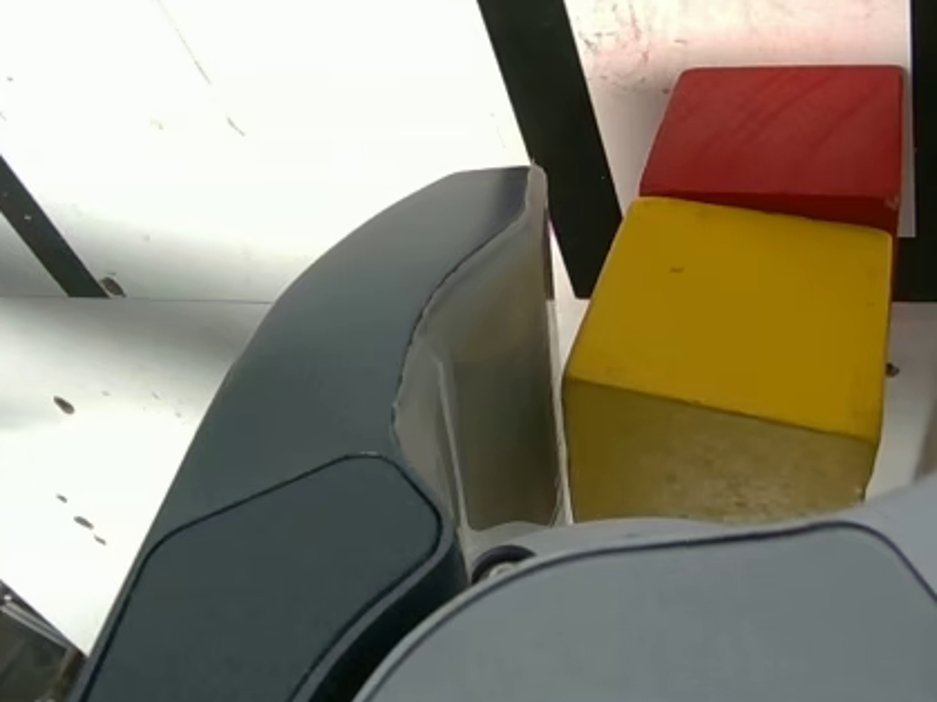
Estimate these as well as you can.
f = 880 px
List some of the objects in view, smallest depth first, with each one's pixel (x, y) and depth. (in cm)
yellow block: [725, 363], 11.6 cm
red block: [826, 144], 14.3 cm

